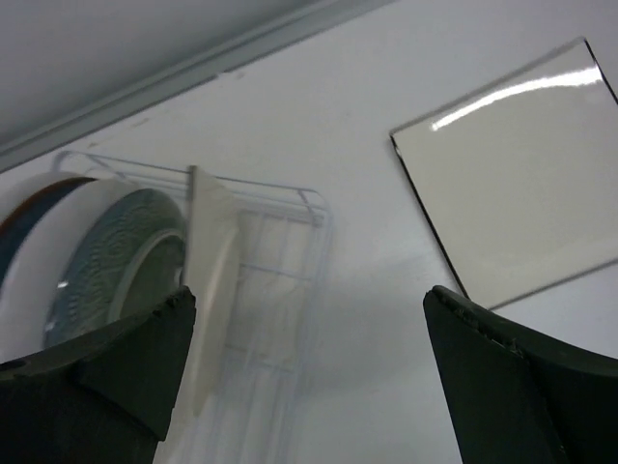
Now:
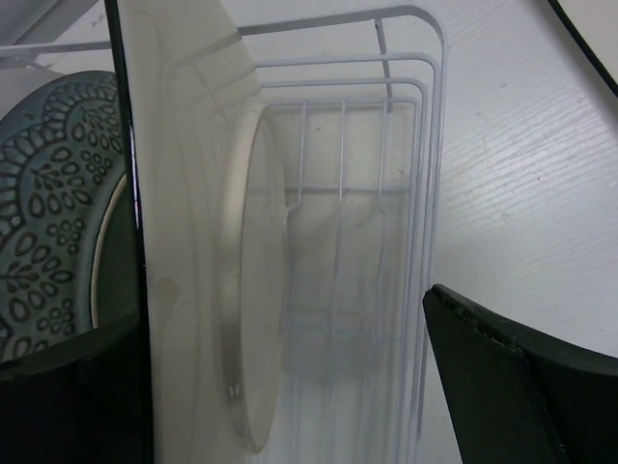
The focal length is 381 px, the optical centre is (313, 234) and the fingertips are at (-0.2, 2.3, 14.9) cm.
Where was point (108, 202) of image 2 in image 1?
[136, 263]
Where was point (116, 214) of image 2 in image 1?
[138, 270]
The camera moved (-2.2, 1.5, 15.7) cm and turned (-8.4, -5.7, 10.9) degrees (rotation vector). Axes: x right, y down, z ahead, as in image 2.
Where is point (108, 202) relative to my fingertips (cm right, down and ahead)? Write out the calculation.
Same point in image 1: (136, 263)
Lens distortion: small
Without the rotation = (136, 263) rotated by (8.4, 5.7, -10.9) degrees = (184, 235)
Shift in x = 184 − 108 = 76 px
Pixels from centre = 184 − 313 = -129 px
Depth = (focal length × move right − pixels from centre × move ahead) ÷ shift = (381 × (-2.2) − (-129) × 15.7) ÷ 76 = (-838.2 − (-2025.3)) ÷ 76 = 1187.1 ÷ 76 = 15.6 cm
Right of the camera = (x − centre x) × depth ÷ focal length = (108 − 313) × 15.6 ÷ 381 = -8.4 cm
Down from the camera = (y − centre y) × depth ÷ focal length = (202 − 234) × 15.6 ÷ 381 = -1.3 cm
From the fingertips = (right, down, depth) − fingertips = (-8.4, -1.3, 15.6) − (-0.2, 2.3, 14.9) = (-8.2, -3.6, 0.7) cm
If I closed now, would that point be between the fingertips? no
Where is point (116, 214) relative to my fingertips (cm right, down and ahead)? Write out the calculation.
Same point in image 1: (138, 270)
Lens distortion: small
Without the rotation = (138, 270) rotated by (8.4, 5.7, -10.9) degrees = (187, 241)
Shift in x = 187 − 116 = 71 px
Pixels from centre = 187 − 313 = -126 px
Depth = (focal length × move right − pixels from centre × move ahead) ÷ shift = (381 × (-2.2) − (-126) × 15.7) ÷ 71 = (-838.2 − (-1978.2)) ÷ 71 = 1140 ÷ 71 = 16.1 cm
Right of the camera = (x − centre x) × depth ÷ focal length = (116 − 313) × 16.1 ÷ 381 = -8.3 cm
Down from the camera = (y − centre y) × depth ÷ focal length = (214 − 234) × 16.1 ÷ 381 = -0.8 cm
From the fingertips = (right, down, depth) − fingertips = (-8.3, -0.8, 16.1) − (-0.2, 2.3, 14.9) = (-8.1, -3.1, 1.2) cm
If I closed now, would that point be between the fingertips? no
